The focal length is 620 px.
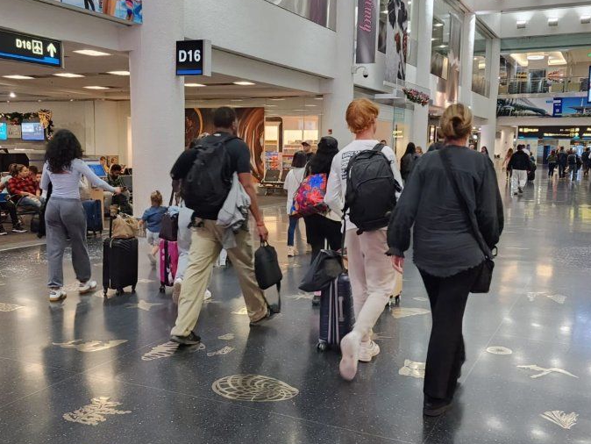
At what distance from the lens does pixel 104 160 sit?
61.3ft

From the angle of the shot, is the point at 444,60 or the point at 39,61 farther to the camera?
the point at 444,60

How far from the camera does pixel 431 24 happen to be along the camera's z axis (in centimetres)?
2620

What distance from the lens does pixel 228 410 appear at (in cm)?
372

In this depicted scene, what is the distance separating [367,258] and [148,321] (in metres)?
2.38

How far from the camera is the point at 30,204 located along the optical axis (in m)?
11.6

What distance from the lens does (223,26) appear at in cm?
1315

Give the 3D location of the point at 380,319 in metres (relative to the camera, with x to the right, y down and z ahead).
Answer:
(0.80, 0.92, 5.83)

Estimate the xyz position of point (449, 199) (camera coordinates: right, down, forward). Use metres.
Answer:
(0.88, -0.13, 3.57)

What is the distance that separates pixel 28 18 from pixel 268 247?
6.70 meters

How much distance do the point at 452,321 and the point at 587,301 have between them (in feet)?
12.1

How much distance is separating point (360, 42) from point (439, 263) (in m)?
16.7

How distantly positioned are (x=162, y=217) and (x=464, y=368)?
381cm

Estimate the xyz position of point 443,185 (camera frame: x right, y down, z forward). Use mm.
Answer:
(843, -208, 3567)

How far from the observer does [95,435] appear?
3351mm

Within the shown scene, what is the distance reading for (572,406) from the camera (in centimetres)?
389

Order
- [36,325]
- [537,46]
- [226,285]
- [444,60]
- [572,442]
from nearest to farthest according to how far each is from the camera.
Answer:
[572,442] < [36,325] < [226,285] < [444,60] < [537,46]

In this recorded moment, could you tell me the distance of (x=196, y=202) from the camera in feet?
15.6

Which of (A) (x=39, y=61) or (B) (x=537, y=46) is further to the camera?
(B) (x=537, y=46)

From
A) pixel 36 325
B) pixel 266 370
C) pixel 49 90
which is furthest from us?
pixel 49 90

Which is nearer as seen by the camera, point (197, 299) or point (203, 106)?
point (197, 299)

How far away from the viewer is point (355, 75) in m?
19.7

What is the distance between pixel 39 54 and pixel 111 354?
6.75 meters
